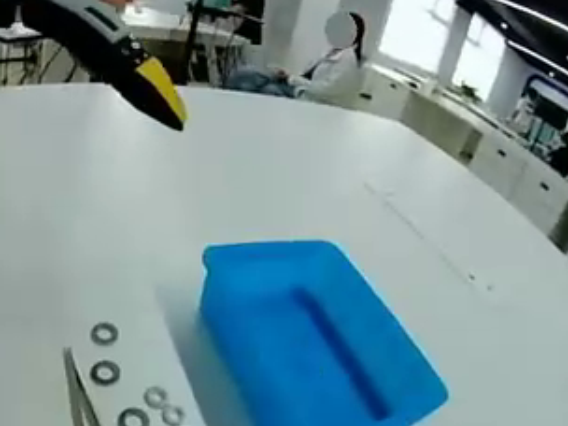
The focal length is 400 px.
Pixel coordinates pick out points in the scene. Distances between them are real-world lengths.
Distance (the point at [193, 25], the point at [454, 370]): 2050 mm
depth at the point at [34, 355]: 204 mm
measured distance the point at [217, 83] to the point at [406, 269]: 2233 mm
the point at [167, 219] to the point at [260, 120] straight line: 446 mm
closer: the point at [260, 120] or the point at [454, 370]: The point at [454, 370]
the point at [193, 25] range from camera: 1914 mm
